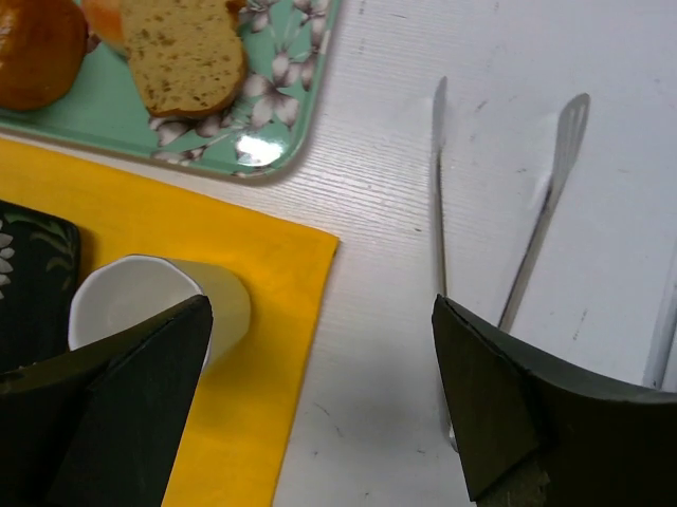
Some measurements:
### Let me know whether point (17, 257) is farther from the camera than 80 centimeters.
No.

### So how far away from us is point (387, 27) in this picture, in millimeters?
I'd say 331 millimeters.

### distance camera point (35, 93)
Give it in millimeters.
That's 333 millimeters.

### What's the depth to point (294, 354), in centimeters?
32.8 centimeters from the camera.

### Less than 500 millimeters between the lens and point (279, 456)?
Yes.

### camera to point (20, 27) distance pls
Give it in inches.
11.2 inches from the camera.

